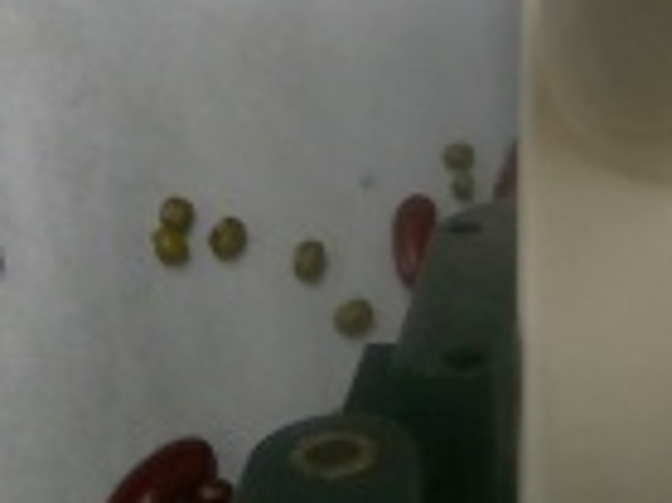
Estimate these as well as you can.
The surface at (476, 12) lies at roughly 0.176 metres from the camera.
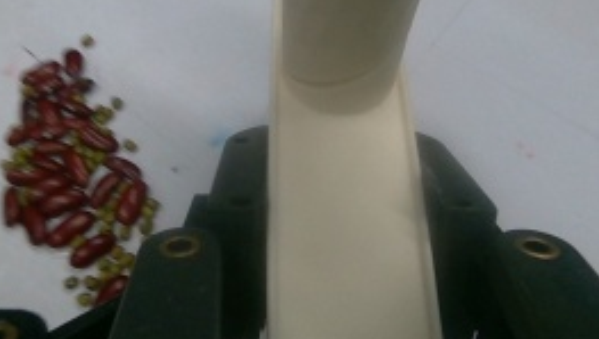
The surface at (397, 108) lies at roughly 0.096 metres from the camera.
